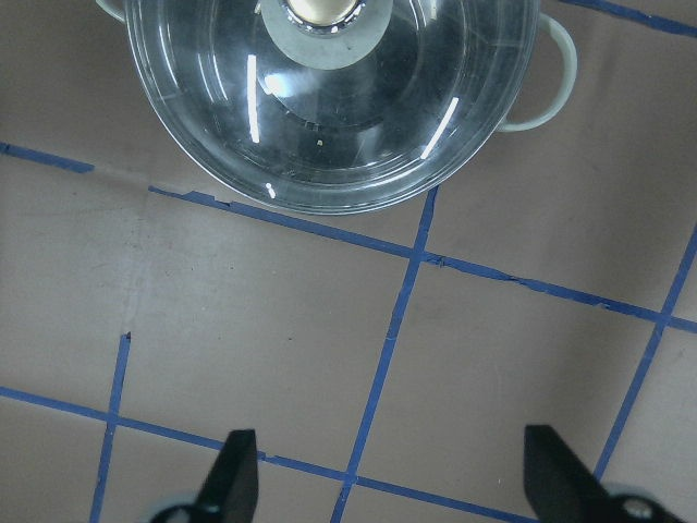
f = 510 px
larger camera distance pixel (245, 470) or pixel (25, 93) ... Pixel (25, 93)
estimated 3D distance, the lid at (327, 120) to pixel (191, 479) ... 0.380 m
the lid at (327, 120) distance from viewpoint ... 0.400 m
pixel (17, 287) distance from viewpoint ... 0.477 m
